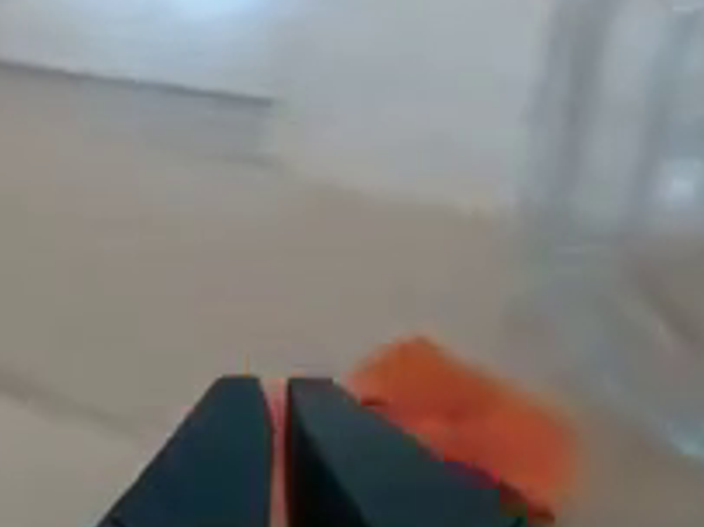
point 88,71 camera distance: 0.17 m
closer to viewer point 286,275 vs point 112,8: point 286,275
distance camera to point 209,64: 0.17 m
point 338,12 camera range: 0.18 m
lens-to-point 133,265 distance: 0.15 m
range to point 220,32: 0.18 m
